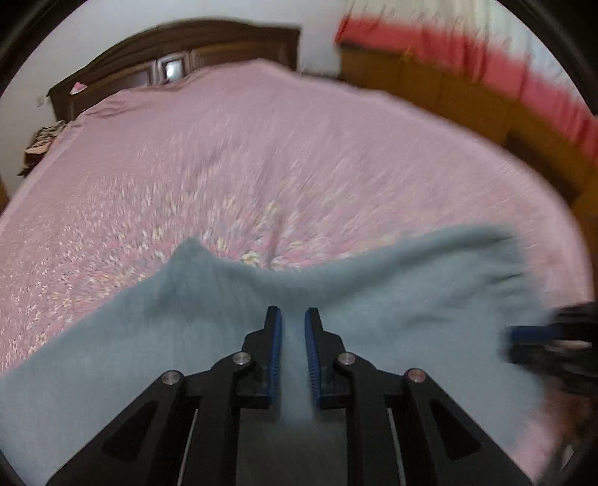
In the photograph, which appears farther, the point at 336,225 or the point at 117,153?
the point at 117,153

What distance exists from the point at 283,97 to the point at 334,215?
1.522ft

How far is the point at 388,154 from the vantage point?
0.243 metres

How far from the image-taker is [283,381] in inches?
3.81

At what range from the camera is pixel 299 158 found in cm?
22.4

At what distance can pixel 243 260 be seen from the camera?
138mm

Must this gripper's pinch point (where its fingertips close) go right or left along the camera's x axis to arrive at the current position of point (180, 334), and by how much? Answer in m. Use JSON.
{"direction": "left", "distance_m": 0.062}

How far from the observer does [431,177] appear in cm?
21.4

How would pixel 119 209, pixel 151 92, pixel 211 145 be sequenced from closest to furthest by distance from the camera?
pixel 119 209 < pixel 211 145 < pixel 151 92

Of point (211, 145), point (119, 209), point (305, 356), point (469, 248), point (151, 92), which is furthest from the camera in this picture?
point (151, 92)

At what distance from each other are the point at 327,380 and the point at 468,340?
10.9cm

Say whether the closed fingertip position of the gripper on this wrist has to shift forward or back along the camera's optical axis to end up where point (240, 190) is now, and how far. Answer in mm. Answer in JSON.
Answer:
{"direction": "forward", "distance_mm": 56}

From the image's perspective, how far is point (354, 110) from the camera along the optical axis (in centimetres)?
38.0

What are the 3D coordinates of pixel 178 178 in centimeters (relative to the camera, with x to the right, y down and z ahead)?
(-11.5, -7.8, 20.4)

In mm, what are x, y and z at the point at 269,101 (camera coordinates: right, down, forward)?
(-46, -341, 420)

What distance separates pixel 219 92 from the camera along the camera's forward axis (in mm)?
570

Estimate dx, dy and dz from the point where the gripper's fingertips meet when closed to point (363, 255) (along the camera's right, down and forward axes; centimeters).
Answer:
(4.7, -3.4, 0.8)

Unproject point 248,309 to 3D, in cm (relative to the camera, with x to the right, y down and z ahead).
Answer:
(-2.3, 3.0, 12.1)

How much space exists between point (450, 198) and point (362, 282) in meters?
0.155

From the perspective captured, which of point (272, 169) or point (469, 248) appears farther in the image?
point (272, 169)

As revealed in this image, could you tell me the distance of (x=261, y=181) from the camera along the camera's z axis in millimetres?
195

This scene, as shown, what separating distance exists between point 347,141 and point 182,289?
256 mm

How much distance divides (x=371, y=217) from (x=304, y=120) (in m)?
0.241

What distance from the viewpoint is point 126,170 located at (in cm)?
23.2

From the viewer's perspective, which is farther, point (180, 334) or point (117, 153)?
point (117, 153)

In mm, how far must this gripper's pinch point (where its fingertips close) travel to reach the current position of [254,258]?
40

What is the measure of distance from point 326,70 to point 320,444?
94.46 inches
